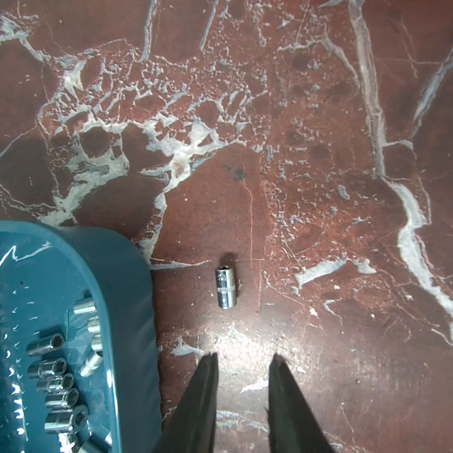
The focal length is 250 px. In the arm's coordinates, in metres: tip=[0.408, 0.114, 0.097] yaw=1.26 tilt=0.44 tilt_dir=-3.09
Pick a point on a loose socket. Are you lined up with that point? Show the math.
Loose socket: pixel (226, 287)
Where the gripper would land: (262, 294)
Gap right in the image ~ -0.023 m
Gap up in the image ~ 0.007 m
Image right, in the arm's axes = (cos(yaw), sin(yaw)) = (cos(1.26), sin(1.26)) = (0.306, 0.952)
Image up, in the arm's axes = (-sin(yaw), cos(yaw)) = (-0.952, 0.306)
Move = gap right * image right + gap up * image up = -0.023 * (0.306, 0.952) + 0.007 * (-0.952, 0.306) = (-0.014, -0.020) m
Goal = tip + move = (0.408, 0.114) + (-0.014, -0.020) = (0.394, 0.094) m
Length of the move = sqrt((-0.014)**2 + (-0.020)**2) = 0.024 m
Lined up (within 0.02 m)? 0.024 >= 0.02, so no
